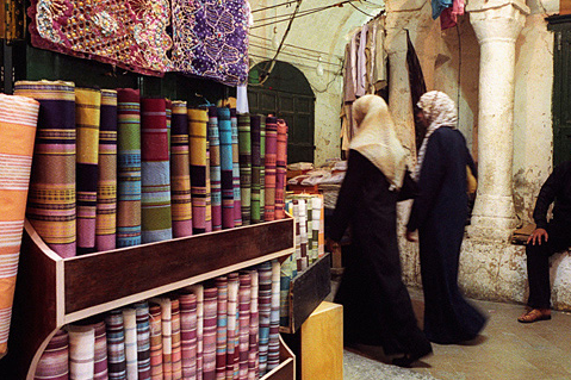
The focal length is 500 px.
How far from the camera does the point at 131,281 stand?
58.5 inches

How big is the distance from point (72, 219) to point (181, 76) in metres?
1.08

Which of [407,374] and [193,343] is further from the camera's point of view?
[407,374]

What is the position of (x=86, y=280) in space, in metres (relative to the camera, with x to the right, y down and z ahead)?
(-0.50, 0.23, 1.34)

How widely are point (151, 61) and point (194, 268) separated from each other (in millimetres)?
806

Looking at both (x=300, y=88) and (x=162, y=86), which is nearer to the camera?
(x=162, y=86)

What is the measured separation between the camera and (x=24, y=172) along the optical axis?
4.08ft

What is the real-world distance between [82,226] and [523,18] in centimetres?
528

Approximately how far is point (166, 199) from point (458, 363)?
8.60 feet

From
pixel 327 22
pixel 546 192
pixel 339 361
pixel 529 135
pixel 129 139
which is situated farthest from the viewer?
pixel 327 22

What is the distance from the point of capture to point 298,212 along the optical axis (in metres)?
2.80

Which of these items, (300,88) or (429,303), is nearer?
(429,303)

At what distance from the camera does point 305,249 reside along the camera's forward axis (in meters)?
2.85

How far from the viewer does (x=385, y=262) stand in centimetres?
341

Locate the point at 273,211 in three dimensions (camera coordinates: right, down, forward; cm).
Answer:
(-5, 9, 223)

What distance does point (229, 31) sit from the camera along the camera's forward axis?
2306 millimetres

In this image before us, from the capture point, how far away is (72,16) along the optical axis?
1.66 m

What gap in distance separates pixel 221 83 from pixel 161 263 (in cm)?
116

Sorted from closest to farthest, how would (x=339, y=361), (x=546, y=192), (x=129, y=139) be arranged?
(x=129, y=139)
(x=339, y=361)
(x=546, y=192)

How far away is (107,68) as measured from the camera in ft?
6.26

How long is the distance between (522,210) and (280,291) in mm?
4296

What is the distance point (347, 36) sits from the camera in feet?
42.5

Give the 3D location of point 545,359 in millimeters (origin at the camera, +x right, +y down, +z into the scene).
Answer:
(1840, 1201, 3404)
